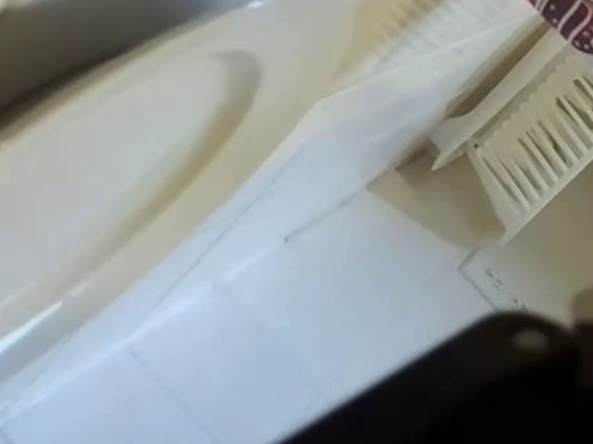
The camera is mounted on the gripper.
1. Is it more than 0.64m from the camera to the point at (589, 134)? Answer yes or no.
yes
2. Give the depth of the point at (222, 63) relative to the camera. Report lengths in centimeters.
about 30.3cm
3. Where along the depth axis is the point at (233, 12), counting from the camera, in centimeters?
about 24.0cm
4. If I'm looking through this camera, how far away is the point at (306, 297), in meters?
about 0.868m
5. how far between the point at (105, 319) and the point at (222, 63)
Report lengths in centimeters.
about 32.1cm
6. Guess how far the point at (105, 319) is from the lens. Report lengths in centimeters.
about 59.7cm
